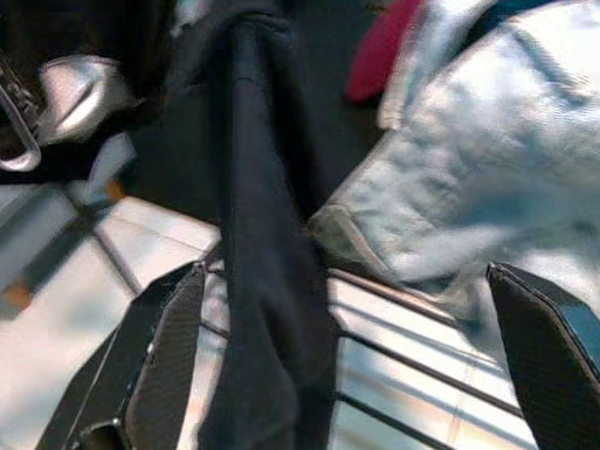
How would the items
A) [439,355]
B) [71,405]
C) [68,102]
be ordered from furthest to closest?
[439,355] > [68,102] > [71,405]

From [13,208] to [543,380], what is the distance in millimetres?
934

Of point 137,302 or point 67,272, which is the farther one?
point 67,272

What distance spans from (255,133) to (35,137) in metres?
0.22

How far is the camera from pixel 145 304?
0.09 m

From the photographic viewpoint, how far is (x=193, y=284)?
104mm

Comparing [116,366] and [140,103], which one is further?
[140,103]

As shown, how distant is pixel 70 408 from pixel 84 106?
0.33m

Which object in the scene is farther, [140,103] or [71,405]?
[140,103]

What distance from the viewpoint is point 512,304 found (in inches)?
4.06

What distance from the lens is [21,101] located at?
0.33 metres

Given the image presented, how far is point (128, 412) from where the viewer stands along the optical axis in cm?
7.0

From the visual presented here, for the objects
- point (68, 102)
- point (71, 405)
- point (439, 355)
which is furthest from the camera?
point (439, 355)

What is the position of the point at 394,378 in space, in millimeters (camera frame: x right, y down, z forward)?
(163, 264, 806)

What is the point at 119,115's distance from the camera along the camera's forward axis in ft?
1.25

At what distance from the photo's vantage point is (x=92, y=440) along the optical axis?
6.7 cm

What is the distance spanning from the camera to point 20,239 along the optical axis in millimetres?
870

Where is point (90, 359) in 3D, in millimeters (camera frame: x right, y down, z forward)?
(-36, 23, 82)

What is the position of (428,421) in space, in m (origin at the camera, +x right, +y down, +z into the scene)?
(0.211, 0.323, 0.766)

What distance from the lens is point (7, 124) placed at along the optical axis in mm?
335

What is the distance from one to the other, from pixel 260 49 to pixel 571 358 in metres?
0.19

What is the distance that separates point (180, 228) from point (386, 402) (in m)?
0.60

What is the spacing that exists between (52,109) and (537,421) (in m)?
0.37
